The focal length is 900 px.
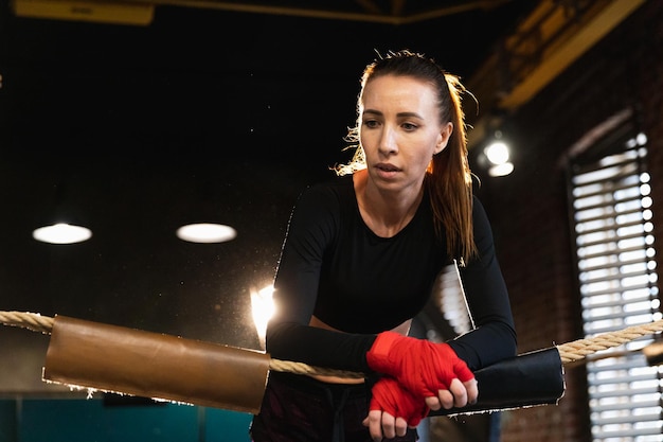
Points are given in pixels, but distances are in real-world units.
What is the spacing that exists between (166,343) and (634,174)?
113 inches

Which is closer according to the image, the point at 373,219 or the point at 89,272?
the point at 373,219

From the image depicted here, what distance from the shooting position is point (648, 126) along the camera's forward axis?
358cm

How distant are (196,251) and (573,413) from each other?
1881 mm

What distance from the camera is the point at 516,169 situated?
475cm

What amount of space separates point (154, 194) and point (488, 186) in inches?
77.7

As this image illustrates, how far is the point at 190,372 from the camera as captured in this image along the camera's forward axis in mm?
1335

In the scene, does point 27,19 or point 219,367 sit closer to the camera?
point 219,367

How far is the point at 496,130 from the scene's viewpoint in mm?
4344

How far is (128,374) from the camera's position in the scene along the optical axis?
4.33 ft

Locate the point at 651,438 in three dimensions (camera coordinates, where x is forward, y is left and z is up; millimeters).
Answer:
(3572, -1274, -863)

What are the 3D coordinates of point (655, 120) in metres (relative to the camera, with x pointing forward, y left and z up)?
(3.53, -1.27, 0.39)

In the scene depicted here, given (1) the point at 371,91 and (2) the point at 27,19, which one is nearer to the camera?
(1) the point at 371,91

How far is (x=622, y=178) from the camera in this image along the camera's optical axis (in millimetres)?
3873

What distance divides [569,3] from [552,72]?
464mm

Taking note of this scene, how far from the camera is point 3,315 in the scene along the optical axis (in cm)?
133

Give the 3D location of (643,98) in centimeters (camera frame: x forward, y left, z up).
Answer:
(360, -125, 49)

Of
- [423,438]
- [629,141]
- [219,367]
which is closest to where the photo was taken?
[219,367]

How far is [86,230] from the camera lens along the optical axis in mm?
3992

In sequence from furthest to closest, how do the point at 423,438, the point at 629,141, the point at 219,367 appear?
the point at 629,141 → the point at 423,438 → the point at 219,367

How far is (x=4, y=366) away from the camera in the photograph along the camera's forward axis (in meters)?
3.51

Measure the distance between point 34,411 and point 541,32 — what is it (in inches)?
103

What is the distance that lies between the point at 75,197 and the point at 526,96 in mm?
2162
